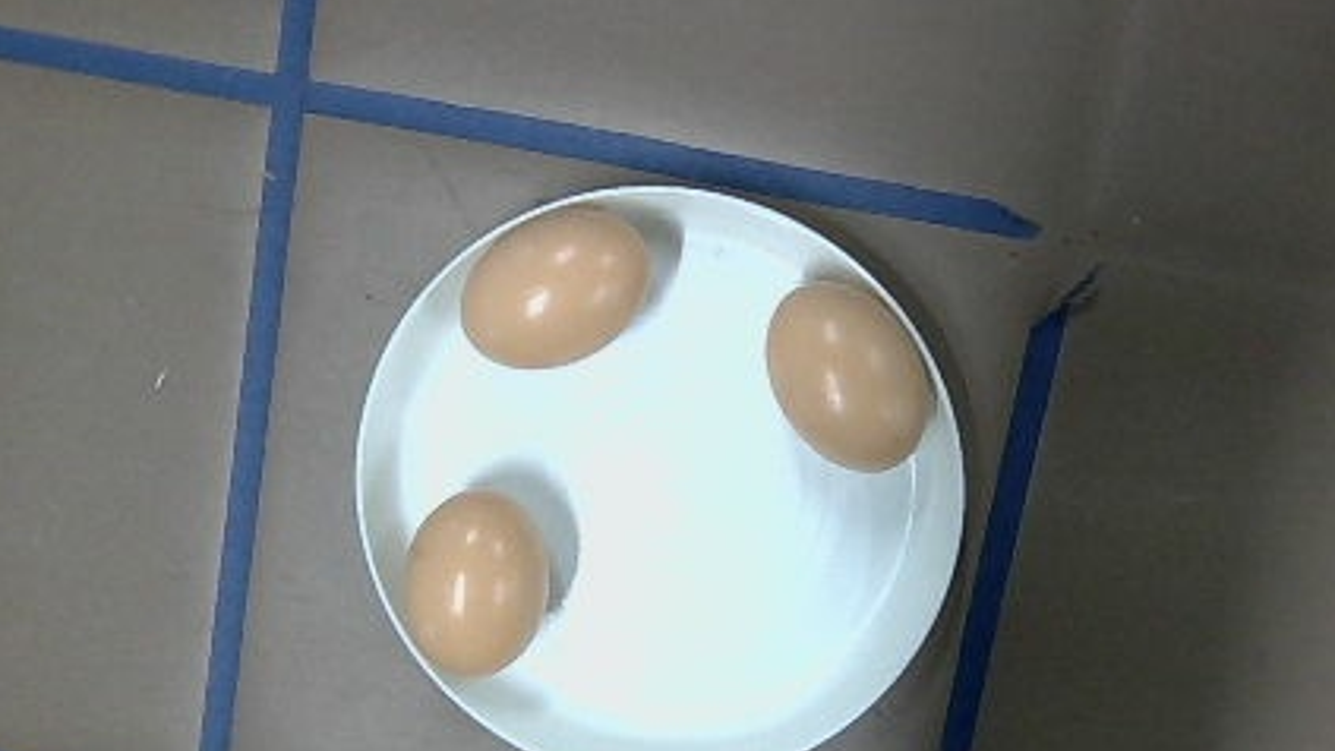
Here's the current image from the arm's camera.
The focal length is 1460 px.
How wide is the brown egg at (474, 585), so I know how far to open the claw? Answer in centimeters. Digits only.
4.2
Where along the depth axis is the brown egg at (474, 585), counting from the camera? Answer in centimeters. Digits only.
43.2
